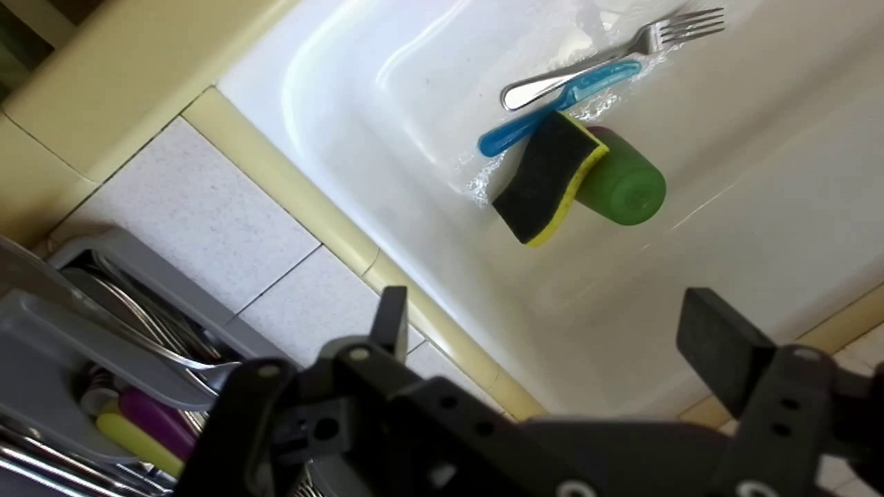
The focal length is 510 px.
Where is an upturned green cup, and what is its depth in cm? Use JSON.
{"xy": [625, 182], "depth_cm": 43.7}
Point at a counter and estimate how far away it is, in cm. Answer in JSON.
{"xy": [201, 208], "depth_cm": 29.9}
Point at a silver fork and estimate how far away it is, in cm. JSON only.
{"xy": [648, 41], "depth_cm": 47.4}
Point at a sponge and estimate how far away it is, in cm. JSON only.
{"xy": [549, 175], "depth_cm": 47.4}
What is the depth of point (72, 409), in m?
0.313
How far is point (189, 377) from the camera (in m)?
0.314
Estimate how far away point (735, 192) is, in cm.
57.8
